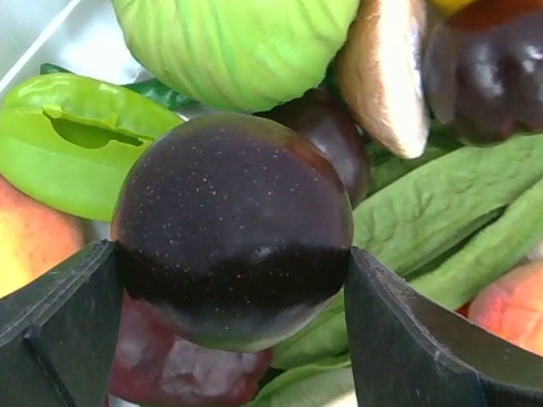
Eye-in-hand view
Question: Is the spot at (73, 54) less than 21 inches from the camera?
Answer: yes

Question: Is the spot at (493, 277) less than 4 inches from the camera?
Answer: no

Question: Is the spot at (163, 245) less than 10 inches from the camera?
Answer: yes

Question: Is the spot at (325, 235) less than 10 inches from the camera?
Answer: yes

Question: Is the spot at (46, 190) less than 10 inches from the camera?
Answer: yes

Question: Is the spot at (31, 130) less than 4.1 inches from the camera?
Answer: no

